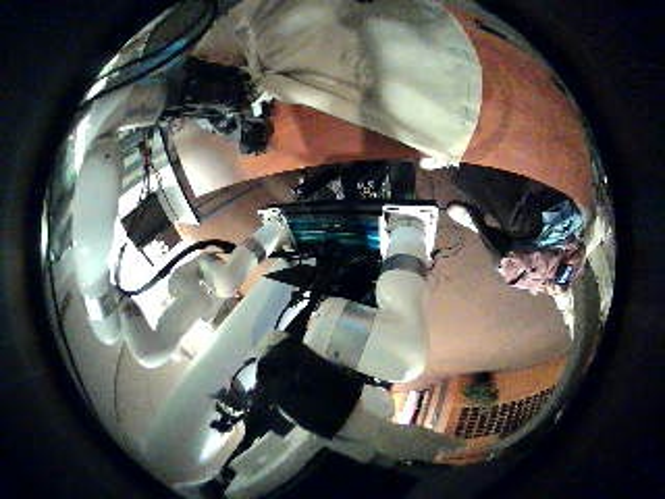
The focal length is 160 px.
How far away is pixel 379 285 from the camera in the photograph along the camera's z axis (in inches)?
9.84

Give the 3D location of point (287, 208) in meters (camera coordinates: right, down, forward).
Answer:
(-0.134, -0.124, 0.515)

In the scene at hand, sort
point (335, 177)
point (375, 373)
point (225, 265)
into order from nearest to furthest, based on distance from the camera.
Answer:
point (375, 373), point (225, 265), point (335, 177)

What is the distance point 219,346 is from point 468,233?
5.884ft

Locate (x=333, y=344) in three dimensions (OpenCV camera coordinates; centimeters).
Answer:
(0.8, 12.4, 17.8)

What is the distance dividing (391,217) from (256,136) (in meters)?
0.35

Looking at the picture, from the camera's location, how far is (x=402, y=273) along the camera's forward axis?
237mm

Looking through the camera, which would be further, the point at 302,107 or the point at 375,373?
the point at 302,107

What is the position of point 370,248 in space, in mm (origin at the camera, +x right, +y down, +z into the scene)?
(131, 9, 462)

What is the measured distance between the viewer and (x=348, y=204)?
41.4 centimetres

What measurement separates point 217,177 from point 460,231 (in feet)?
4.81

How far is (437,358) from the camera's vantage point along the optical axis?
7.130 ft

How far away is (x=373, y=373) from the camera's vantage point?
0.518 ft

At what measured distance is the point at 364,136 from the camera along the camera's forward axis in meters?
0.24

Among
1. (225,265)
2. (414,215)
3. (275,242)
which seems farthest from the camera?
(275,242)

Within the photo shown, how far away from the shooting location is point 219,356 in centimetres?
66.0

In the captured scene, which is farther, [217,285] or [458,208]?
[458,208]

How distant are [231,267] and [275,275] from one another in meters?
0.17

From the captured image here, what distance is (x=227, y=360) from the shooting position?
0.66 meters

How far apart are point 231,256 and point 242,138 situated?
32.9cm

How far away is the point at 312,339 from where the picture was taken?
7.47 inches

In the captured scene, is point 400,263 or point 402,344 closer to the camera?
point 402,344

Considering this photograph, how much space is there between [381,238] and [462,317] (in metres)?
1.91
